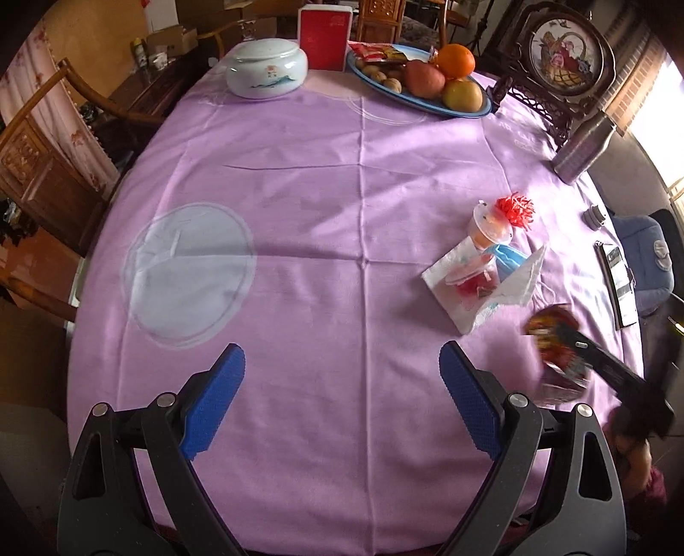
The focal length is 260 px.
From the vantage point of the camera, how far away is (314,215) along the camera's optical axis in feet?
0.87

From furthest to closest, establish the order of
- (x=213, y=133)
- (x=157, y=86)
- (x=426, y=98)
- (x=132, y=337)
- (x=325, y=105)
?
1. (x=157, y=86)
2. (x=426, y=98)
3. (x=325, y=105)
4. (x=213, y=133)
5. (x=132, y=337)

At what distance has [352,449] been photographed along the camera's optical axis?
18.6 cm

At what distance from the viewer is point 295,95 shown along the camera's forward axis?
0.35 metres

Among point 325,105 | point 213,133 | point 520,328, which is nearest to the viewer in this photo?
point 520,328

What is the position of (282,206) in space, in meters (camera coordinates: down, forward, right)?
(-0.071, 0.267, -0.063)

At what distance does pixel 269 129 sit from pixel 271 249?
7.50 inches

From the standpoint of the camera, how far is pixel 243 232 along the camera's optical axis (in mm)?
251

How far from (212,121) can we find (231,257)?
0.24 m

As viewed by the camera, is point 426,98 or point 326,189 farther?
point 426,98

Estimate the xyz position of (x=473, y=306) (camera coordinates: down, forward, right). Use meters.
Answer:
(0.033, 0.242, 0.132)

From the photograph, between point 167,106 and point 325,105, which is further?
point 167,106

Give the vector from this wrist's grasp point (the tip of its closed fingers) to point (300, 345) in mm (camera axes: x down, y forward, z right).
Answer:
(26, 86, -36)

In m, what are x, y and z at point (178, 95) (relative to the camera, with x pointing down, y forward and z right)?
(-1.243, 1.245, -1.146)

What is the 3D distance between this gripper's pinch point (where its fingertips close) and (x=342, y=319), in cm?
9.9

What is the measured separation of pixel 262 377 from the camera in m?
0.20

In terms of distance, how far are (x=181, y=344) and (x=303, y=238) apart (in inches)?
6.16

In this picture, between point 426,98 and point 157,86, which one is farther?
point 157,86

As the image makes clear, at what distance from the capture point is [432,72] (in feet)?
1.12

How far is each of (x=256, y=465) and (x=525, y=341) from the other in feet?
0.98

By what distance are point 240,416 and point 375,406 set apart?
116 mm

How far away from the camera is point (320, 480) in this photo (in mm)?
171

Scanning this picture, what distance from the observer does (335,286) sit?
240 millimetres

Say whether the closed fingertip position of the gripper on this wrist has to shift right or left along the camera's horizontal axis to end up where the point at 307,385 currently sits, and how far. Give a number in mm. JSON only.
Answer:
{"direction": "left", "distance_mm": 29}

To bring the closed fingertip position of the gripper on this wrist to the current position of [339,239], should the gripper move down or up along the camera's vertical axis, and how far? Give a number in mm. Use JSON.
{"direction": "up", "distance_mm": 69}

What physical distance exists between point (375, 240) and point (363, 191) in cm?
6.3

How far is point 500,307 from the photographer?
25.1 cm
